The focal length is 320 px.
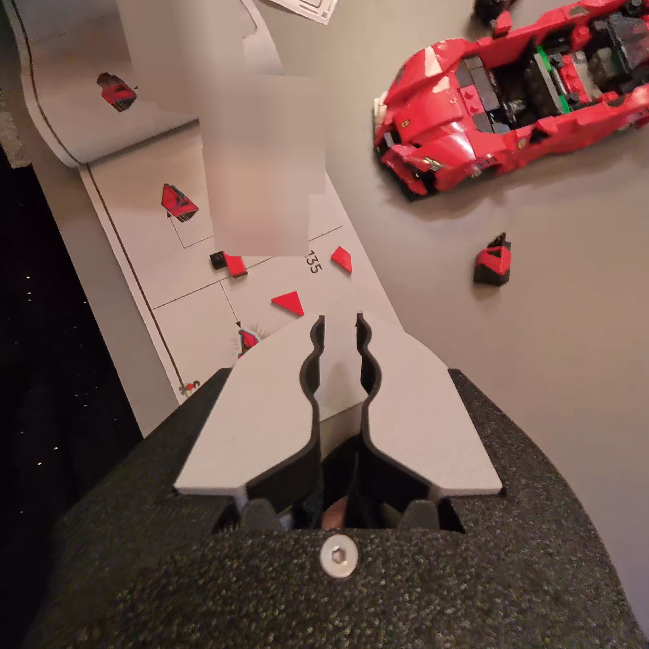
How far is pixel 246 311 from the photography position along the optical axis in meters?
0.179

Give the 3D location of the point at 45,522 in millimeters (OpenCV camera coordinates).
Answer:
(-144, 104, 171)

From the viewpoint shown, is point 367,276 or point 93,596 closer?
point 93,596

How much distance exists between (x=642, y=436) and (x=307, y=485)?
0.196 meters

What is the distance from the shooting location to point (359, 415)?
6.62 inches

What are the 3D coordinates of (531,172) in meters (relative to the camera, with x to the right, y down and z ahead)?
(0.121, -0.088, 0.181)

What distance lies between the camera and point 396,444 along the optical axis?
7.0cm

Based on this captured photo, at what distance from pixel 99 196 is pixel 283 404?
18.2 centimetres

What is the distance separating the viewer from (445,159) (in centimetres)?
15.9

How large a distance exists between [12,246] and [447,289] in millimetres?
243

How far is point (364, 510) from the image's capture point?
14.6 centimetres

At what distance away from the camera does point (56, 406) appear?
0.177 m

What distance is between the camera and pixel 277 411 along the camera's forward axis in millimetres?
80

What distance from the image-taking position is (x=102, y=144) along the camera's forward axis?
0.590 ft

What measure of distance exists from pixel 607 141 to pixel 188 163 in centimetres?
24.5

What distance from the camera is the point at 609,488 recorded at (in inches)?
6.08

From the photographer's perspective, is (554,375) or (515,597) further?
(554,375)

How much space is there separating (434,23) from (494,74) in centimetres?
5.2

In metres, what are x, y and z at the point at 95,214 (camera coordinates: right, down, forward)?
(-0.127, -0.061, 0.191)

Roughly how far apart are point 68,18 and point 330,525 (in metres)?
0.311
